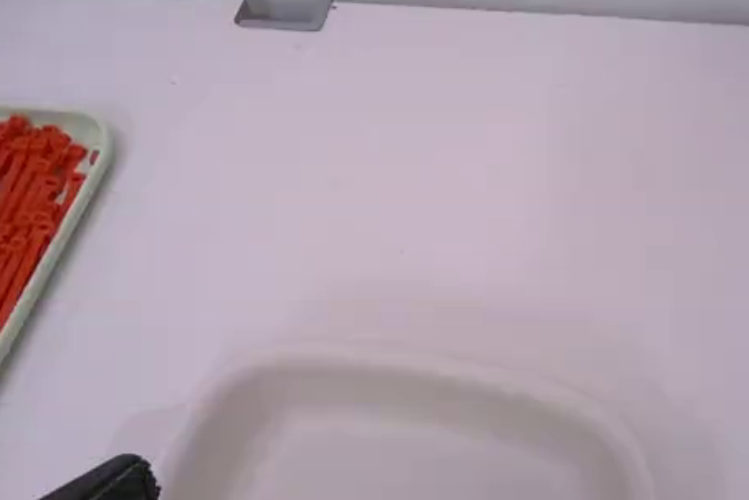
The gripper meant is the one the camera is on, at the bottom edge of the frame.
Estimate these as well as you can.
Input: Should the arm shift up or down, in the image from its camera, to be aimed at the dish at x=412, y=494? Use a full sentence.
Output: In the wrist camera image, pointing straight at the dish at x=412, y=494 requires the gripper to move down.
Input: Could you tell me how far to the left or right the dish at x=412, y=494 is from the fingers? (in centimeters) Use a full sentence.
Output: Laterally, the dish at x=412, y=494 lies away from the gripper tips by 2.2 cm left.
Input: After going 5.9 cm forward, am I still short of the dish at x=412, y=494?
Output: Yes.
